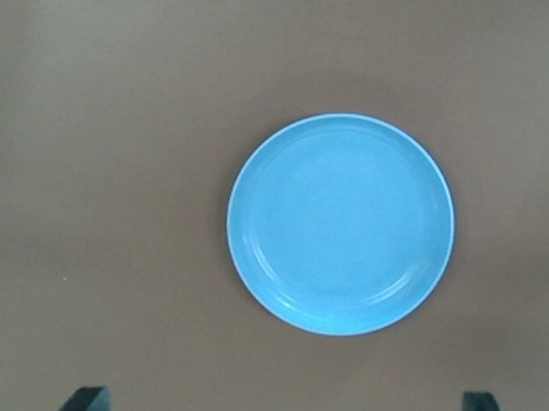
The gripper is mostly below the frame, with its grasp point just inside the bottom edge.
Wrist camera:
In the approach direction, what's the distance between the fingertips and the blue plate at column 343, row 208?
roughly 378 mm
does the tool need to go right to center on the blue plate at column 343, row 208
yes
